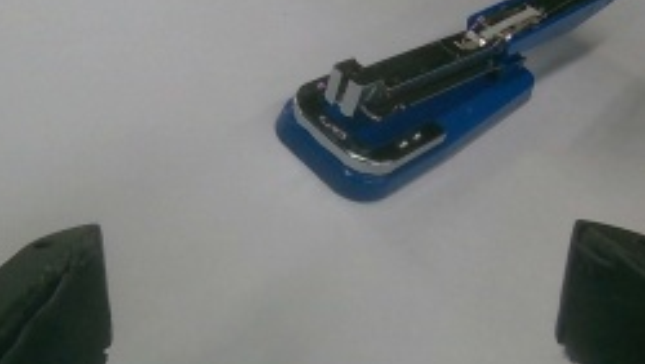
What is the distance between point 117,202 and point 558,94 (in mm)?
228

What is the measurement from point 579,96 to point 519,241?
0.119 m

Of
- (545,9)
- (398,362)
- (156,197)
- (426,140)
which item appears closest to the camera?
(398,362)

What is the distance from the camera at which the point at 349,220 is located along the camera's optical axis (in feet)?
0.696

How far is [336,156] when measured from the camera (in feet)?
0.713

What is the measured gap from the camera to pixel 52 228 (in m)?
0.181

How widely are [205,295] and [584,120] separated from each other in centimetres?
21.3

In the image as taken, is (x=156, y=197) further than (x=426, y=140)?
No

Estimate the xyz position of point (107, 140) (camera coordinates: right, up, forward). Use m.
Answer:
(-0.084, 0.016, 0.213)

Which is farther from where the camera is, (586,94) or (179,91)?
(586,94)

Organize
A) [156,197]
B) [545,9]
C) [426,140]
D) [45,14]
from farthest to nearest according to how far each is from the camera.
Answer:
[545,9] → [45,14] → [426,140] → [156,197]

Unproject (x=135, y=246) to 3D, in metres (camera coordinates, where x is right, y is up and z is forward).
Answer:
(-0.063, -0.022, 0.183)

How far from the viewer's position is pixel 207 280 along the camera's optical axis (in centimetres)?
18.1

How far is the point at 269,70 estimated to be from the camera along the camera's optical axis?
0.869 feet

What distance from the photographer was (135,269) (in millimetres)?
177

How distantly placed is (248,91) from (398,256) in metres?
0.101

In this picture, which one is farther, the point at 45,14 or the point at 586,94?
the point at 586,94

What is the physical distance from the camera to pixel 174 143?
0.721 ft

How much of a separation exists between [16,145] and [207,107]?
7.7 centimetres

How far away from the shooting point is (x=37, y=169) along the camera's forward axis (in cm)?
19.6

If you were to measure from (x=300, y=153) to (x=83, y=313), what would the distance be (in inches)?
5.95

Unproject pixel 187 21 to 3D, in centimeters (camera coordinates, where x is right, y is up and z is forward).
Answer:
(-6.8, 7.9, 27.8)

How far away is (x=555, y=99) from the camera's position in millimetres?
299
